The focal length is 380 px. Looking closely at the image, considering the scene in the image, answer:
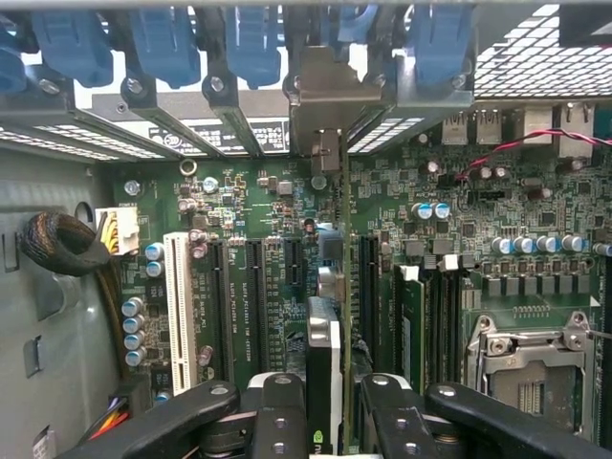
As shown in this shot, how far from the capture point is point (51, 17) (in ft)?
0.250

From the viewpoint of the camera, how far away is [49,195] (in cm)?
15.9

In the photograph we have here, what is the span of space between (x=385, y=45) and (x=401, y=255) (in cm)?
13.4

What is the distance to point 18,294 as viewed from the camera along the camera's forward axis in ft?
0.460

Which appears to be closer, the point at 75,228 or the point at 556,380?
the point at 75,228

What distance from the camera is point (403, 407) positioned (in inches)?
3.61

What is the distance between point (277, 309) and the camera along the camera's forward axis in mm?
209

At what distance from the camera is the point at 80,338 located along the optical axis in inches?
7.03

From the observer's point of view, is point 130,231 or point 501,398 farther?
point 501,398

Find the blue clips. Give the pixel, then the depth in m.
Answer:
(158,42), 0.078 m

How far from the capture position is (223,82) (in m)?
0.092

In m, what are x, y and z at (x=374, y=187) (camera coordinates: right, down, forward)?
(0.038, -0.025, 0.206)

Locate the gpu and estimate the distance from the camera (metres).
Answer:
[323,354], 0.125 metres

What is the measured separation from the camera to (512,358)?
0.212 metres

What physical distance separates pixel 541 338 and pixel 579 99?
5.07 inches

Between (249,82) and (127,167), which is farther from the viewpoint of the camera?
(127,167)

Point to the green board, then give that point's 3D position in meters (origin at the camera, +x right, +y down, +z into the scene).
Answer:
(277, 192), at (-0.015, -0.022, 0.204)

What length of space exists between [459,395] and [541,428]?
0.020 metres

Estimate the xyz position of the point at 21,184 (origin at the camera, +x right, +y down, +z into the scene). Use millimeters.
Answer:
(-108, -19, 142)

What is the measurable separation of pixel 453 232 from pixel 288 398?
14.9 cm
